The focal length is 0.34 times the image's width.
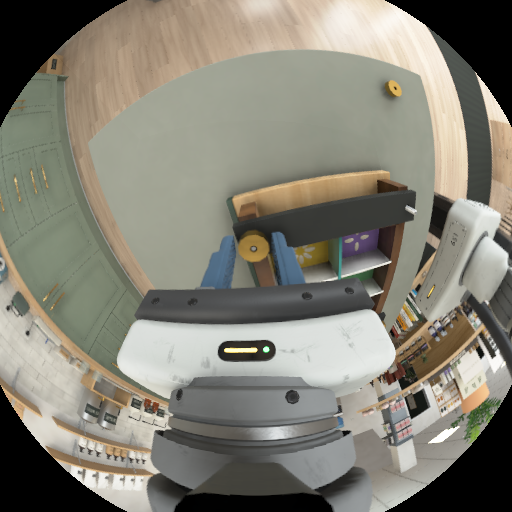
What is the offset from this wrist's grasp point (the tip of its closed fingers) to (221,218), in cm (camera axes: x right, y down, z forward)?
(-4.6, -4.0, 7.1)

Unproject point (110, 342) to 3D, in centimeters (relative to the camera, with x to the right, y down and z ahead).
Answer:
(-112.9, 67.1, 88.1)

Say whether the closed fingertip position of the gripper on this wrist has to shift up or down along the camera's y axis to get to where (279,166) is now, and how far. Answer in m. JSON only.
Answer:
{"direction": "up", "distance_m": 0.101}

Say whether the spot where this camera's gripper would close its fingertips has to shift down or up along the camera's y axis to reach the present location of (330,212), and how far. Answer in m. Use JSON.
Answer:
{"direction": "up", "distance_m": 0.029}

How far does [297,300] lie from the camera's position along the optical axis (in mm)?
69

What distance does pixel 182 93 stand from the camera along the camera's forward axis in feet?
0.446

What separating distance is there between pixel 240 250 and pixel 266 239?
0.99 inches

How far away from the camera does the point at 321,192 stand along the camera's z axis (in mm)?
193

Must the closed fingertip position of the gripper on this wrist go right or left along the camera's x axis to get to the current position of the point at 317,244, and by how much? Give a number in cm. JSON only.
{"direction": "right", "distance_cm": 8.5}

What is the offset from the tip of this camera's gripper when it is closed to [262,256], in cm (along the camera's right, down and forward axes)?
(0.8, 1.3, -0.6)

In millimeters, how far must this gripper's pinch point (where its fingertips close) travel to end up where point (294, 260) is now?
57

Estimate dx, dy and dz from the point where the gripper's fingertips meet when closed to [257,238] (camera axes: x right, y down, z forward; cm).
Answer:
(0.4, -0.3, -1.5)

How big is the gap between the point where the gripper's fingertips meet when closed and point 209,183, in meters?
0.110

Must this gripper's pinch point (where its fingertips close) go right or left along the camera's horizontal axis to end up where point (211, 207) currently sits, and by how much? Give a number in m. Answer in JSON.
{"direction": "left", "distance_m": 0.059}

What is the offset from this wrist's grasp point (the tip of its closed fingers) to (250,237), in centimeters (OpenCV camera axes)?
(-0.2, -0.4, -1.6)

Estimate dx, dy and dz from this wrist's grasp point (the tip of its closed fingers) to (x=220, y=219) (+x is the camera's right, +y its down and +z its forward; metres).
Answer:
(-0.047, -0.039, 0.072)

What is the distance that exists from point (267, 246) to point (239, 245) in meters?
0.025

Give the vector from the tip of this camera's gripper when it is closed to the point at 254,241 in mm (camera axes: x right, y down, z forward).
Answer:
(1, 0, -14)

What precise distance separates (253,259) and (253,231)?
0.026 metres

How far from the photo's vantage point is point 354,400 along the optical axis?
342.9cm
